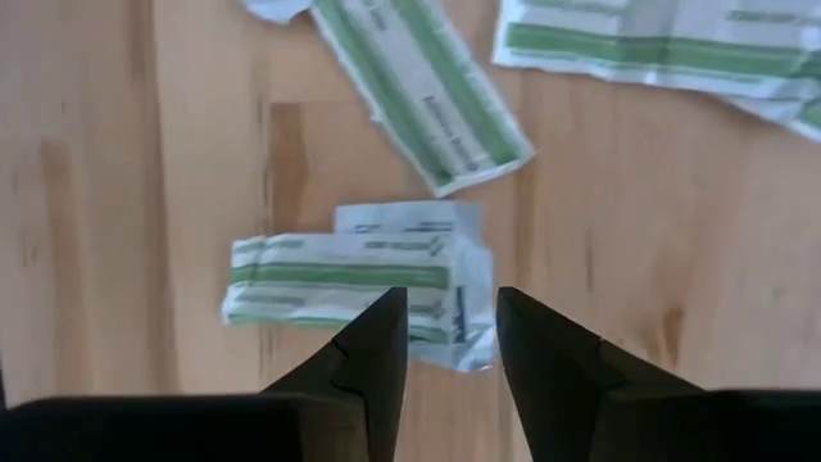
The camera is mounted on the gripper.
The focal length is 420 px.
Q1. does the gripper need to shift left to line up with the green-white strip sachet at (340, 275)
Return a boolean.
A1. true

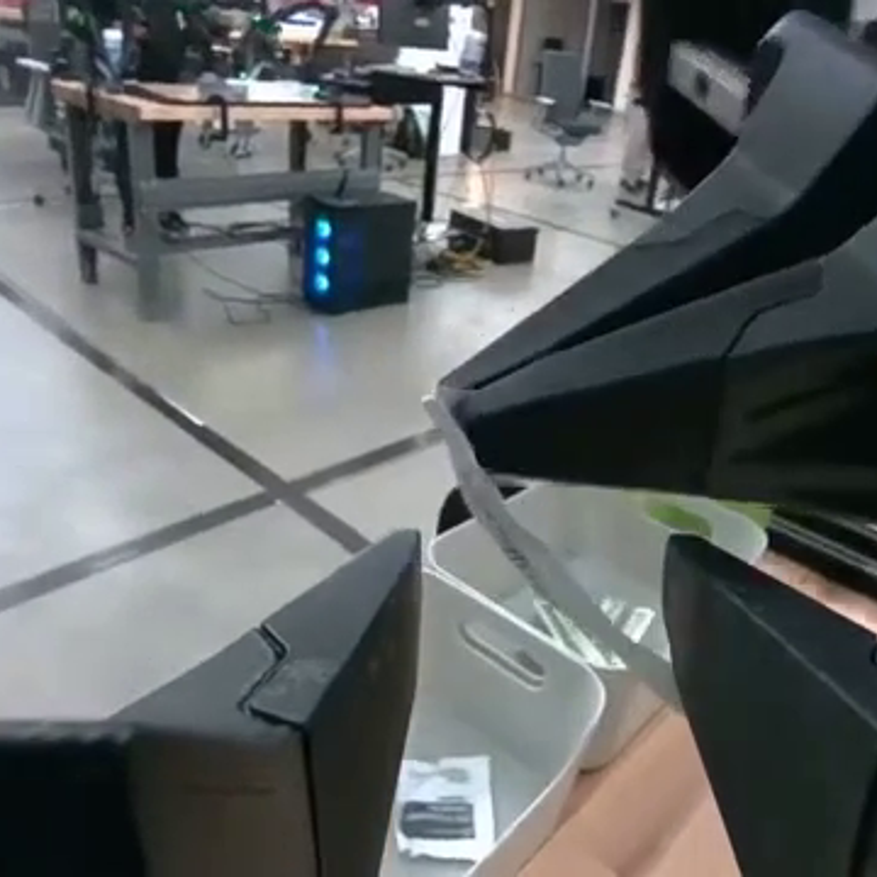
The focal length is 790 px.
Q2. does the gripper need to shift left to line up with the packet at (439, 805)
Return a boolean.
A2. true

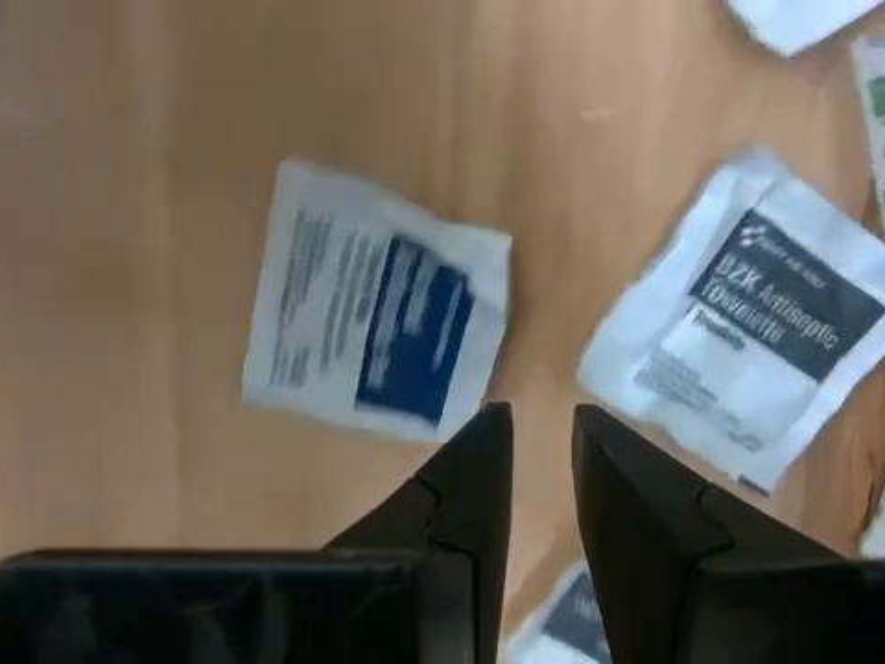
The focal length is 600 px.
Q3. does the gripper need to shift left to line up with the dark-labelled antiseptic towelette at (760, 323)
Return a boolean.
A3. false

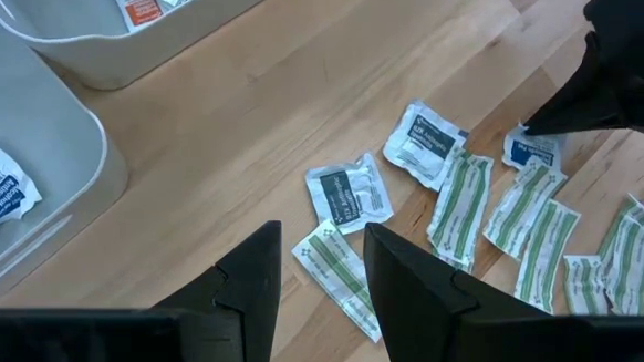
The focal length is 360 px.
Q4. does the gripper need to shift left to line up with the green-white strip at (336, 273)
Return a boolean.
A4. false

